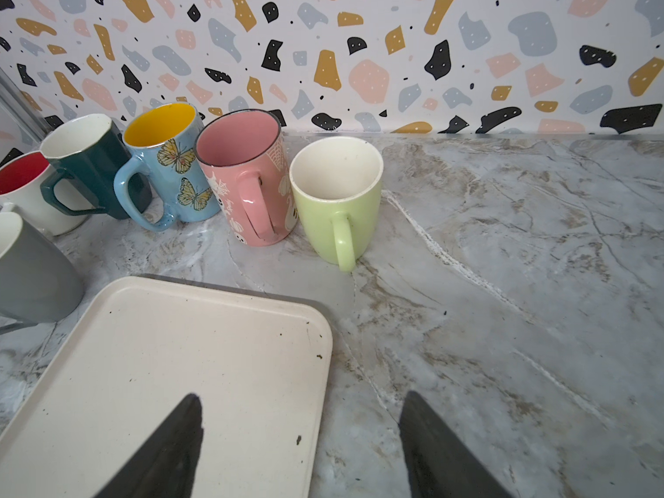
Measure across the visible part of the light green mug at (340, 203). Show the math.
Real size ≈ 7.2 cm
Opposite edges: (294, 199), (378, 207)
Size in pixels = √((378 − 294)² + (207 − 199)²) = 84 px
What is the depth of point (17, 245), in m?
0.270
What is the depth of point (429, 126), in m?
0.454
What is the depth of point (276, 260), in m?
0.337
